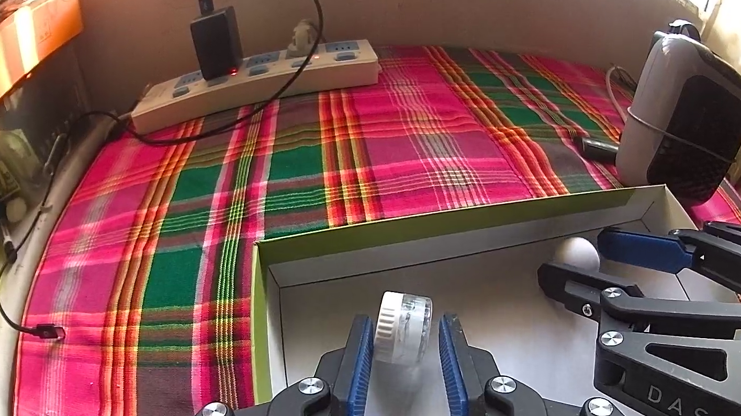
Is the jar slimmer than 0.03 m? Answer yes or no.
Yes.

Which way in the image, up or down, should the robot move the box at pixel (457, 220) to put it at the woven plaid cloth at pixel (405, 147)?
Up.

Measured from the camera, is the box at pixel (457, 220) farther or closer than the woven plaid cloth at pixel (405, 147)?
Closer.

